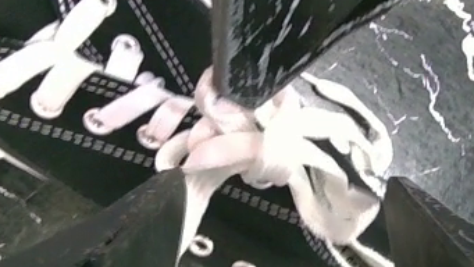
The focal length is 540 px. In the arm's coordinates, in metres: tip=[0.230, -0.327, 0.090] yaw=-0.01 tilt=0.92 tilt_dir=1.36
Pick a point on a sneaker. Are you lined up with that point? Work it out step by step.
Sneaker: pixel (50, 35)
Spot straight below the gripper: (281, 185)
Error right in the picture: about -0.066 m
Error up in the picture: about 0.043 m
Picture right, in the arm's axes = (cos(yaw), sin(yaw)) = (cos(-0.01), sin(-0.01)) = (1.000, -0.010)
Picture up, in the arm's axes = (-sin(yaw), cos(yaw)) = (0.010, 1.000)
Move = error right * picture right + error up * picture up = -0.066 * (1.000, -0.010) + 0.043 * (0.010, 1.000) = (-0.066, 0.044) m
Target = tip + move = (0.230, -0.327) + (-0.066, 0.044) = (0.164, -0.283) m
Length of the move = sqrt((-0.066)^2 + 0.044^2) = 0.079 m
Lined up (within 0.02 m)? 0.079 >= 0.02, so no
